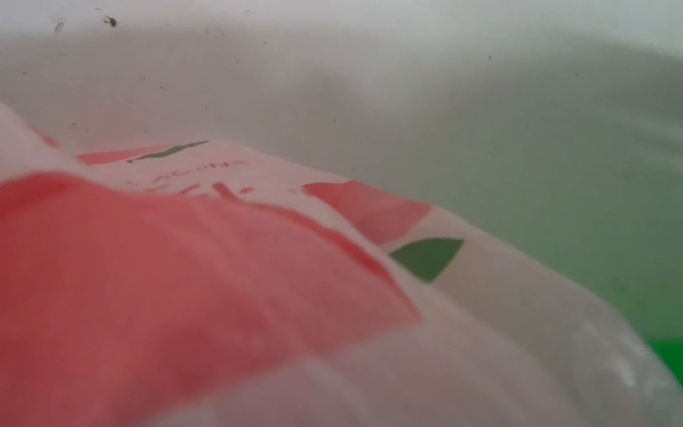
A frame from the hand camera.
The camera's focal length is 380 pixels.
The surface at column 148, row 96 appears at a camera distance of 14.9 cm.
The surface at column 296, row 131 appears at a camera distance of 16.1 cm.
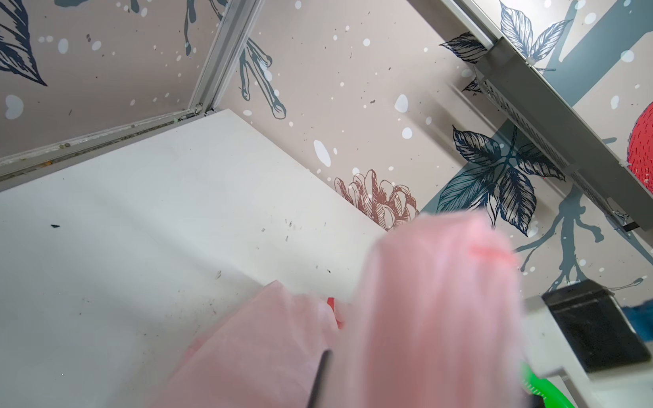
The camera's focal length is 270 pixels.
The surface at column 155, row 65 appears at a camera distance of 43.4 cm.
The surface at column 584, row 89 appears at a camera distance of 52.2 cm.
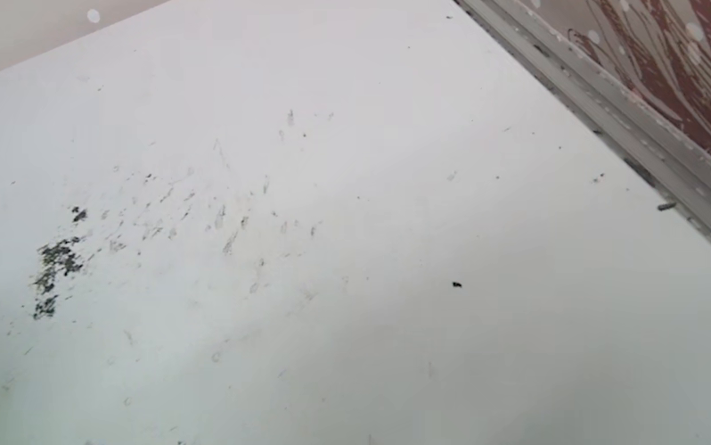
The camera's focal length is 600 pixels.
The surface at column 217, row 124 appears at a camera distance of 38.4 cm.
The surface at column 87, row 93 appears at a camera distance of 43.6 cm.
